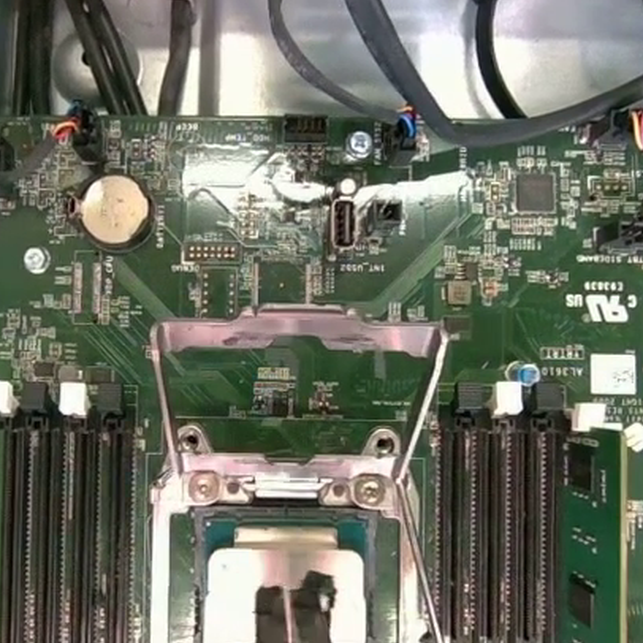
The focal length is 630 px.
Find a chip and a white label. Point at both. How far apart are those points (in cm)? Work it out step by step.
Chip: pixel (534, 187), depth ~ 18.6 cm
White label: pixel (612, 369), depth ~ 18.3 cm
Gap across the image ~ 5.8 cm
Depth gap = 18.6 - 18.3 = 0.3 cm
Straight-line distance = sqrt(gap across the image**2 + depth gap**2) = sqrt(5.8**2 + 0.3**2) = 5.8 cm
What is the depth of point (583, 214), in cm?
18.5
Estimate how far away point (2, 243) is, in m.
0.188
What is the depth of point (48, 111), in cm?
20.4
